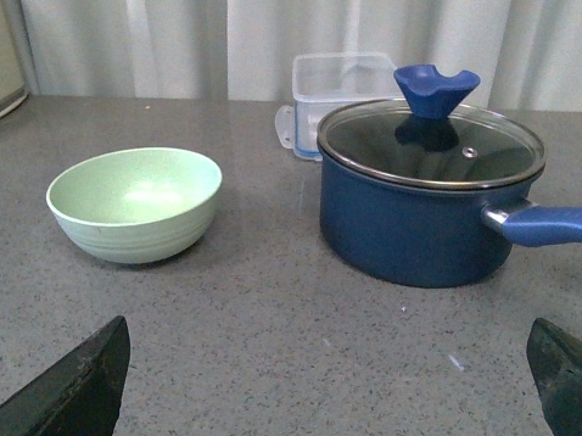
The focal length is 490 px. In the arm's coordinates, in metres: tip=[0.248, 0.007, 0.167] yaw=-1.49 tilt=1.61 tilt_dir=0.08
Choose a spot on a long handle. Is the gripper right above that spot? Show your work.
Long handle: at (526, 224)
Going straight down, the gripper lands: below the image
Offset right in the image ≈ 0.138 m
Offset up in the image ≈ 0.179 m
Image right, in the arm's axes = (cos(yaw), sin(yaw)) = (cos(-1.49), sin(-1.49)) = (0.081, -0.997)
Image up, in the arm's axes = (-sin(yaw), cos(yaw)) = (0.997, 0.081)
Move = offset right · image right + offset up · image up = 0.138 · (0.081, -0.997) + 0.179 · (0.997, 0.081) = (0.190, -0.123) m
Target = tip + move = (0.248, 0.007) + (0.190, -0.123) = (0.438, -0.116) m
Length of the move = √(0.190² + (-0.123)²) = 0.226 m
Lined up (within 0.02 m)? 0.226 ≥ 0.02, so no
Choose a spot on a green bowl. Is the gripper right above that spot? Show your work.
Green bowl: at (134, 206)
Going straight down, the gripper lands: below the image
Offset right in the image ≈ -0.142 m
Offset up in the image ≈ 0.311 m
Image right, in the arm's axes = (cos(yaw), sin(yaw)) = (cos(-1.49), sin(-1.49)) = (0.081, -0.997)
Image up, in the arm's axes = (-sin(yaw), cos(yaw)) = (0.997, 0.081)
Move = offset right · image right + offset up · image up = -0.142 · (0.081, -0.997) + 0.311 · (0.997, 0.081) = (0.299, 0.167) m
Target = tip + move = (0.248, 0.007) + (0.299, 0.167) = (0.547, 0.174) m
Length of the move = √(0.299² + 0.167²) = 0.342 m
Lined up (within 0.02 m)? 0.342 ≥ 0.02, so no
